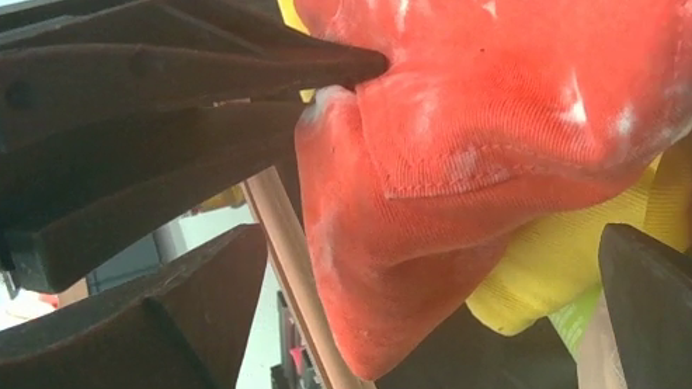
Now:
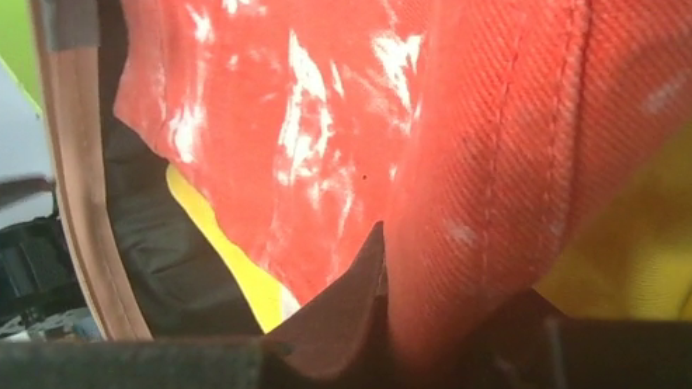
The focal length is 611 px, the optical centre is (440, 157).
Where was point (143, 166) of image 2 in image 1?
out of view
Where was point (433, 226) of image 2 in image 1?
moved
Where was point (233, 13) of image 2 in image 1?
out of view
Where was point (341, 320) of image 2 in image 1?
on the gripper
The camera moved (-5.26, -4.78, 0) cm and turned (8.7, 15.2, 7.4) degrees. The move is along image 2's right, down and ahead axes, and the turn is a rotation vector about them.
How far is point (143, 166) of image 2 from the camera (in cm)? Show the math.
In image 1: out of view, so can't triangulate
Estimated depth ~ 31.9 cm
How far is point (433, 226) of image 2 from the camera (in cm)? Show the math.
In image 1: it moved, so can't triangulate
Estimated depth ~ 8.8 cm
